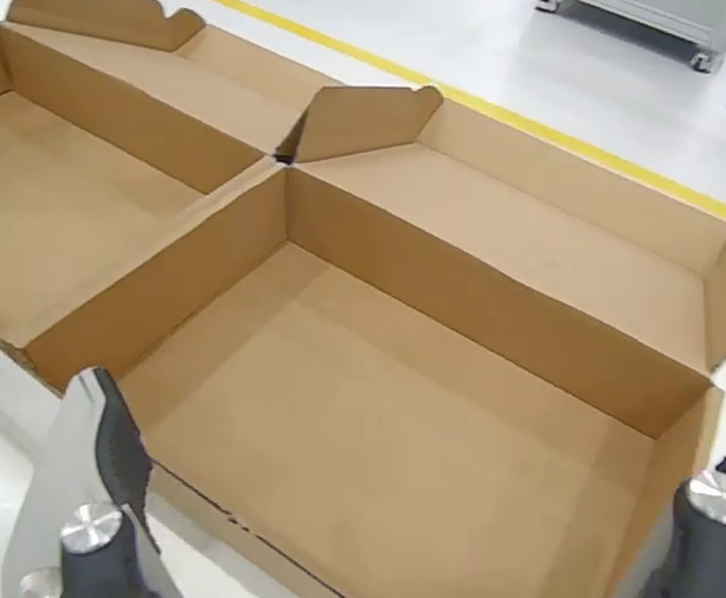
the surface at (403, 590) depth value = 284 mm.
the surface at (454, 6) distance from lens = 2452 mm.
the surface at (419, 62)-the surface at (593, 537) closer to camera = The surface at (593, 537).
